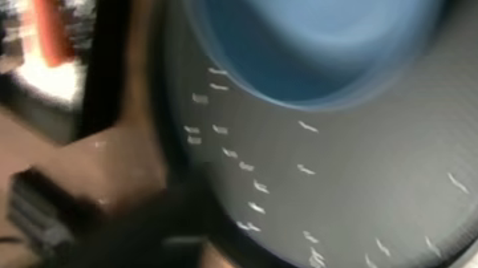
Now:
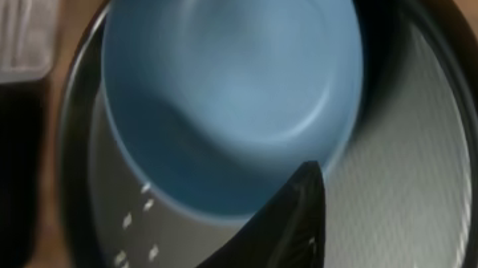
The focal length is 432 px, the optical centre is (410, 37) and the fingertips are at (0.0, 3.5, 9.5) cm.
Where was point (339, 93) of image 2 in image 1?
[406, 12]
